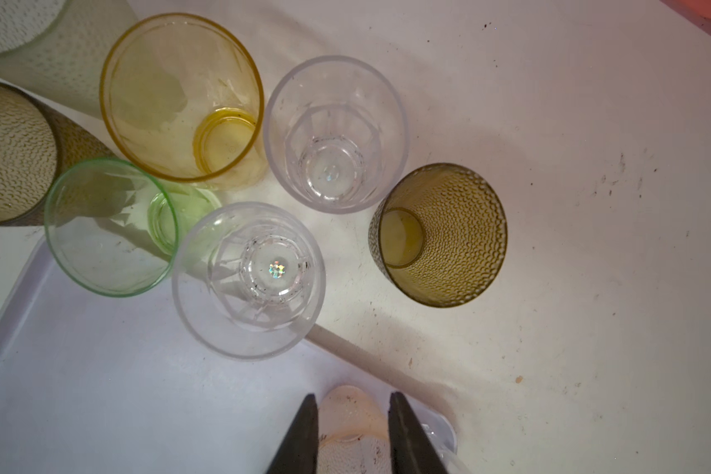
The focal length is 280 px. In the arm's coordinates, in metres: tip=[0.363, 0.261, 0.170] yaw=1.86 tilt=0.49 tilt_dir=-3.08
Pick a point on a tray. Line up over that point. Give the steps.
Tray: pixel (108, 410)
Spot straight below the gripper: (333, 312)
Gap right in the picture: about -0.190 m
Gap up in the picture: about -0.076 m
Picture right, in the arm's axes = (cos(yaw), sin(yaw)) = (cos(1.86), sin(1.86)) = (-0.285, 0.958)
Picture up, in the arm's axes = (-sin(yaw), cos(yaw)) = (-0.958, -0.285)
Move = gap right * picture right + gap up * picture up = -0.190 * (-0.285, 0.958) + (-0.076) * (-0.958, -0.285) = (0.127, -0.160) m
Target = tip + move = (0.363, 0.261) + (0.127, -0.160) = (0.490, 0.101) m
Distance to move = sqrt(0.127^2 + (-0.160)^2) = 0.204 m
Lined up before the move (within 0.02 m)? 0.204 >= 0.02, so no
